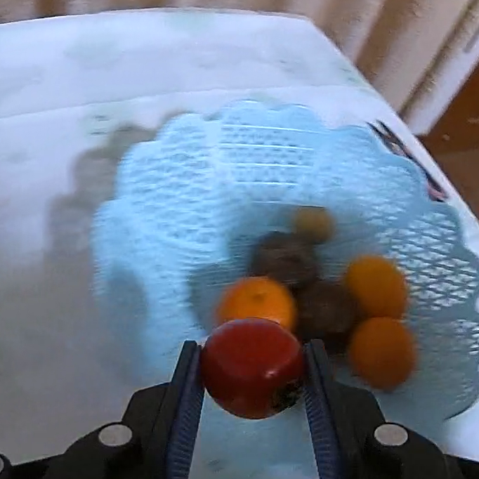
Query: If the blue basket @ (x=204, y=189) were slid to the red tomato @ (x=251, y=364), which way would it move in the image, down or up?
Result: Down.
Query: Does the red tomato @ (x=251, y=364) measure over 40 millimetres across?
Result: No.
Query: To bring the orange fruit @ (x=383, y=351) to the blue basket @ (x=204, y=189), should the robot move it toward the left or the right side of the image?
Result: Left.
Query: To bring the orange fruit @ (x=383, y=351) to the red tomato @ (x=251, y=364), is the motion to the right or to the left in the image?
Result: Left.
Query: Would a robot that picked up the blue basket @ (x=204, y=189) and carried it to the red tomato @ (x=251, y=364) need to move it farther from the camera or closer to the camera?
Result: Closer.
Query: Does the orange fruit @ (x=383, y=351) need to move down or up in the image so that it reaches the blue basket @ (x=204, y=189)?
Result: Up.
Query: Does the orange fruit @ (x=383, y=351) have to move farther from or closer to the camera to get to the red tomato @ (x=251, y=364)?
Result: Closer.
